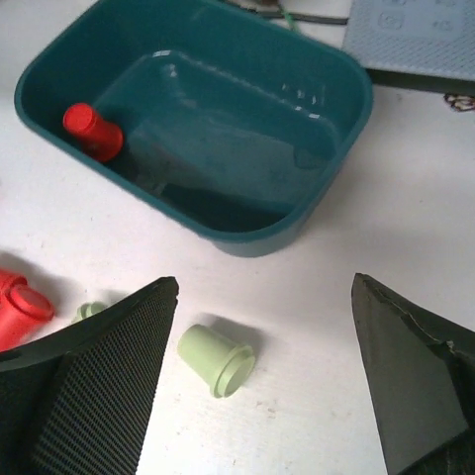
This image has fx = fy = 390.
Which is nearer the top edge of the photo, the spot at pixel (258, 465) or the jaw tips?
the jaw tips

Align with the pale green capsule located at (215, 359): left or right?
left

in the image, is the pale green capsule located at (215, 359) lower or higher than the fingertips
lower

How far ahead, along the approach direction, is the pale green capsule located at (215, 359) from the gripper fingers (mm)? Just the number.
11

